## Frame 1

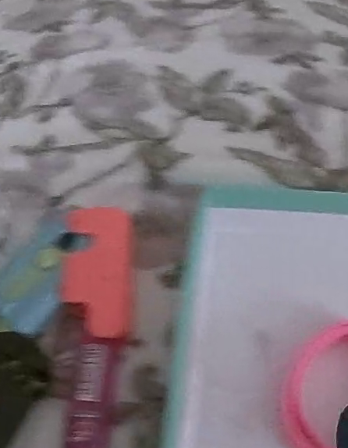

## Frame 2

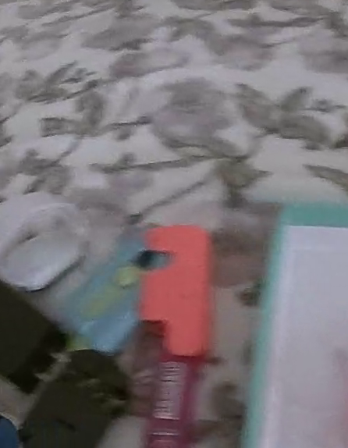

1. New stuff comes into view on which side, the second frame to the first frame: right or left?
right
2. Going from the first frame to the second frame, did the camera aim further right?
no
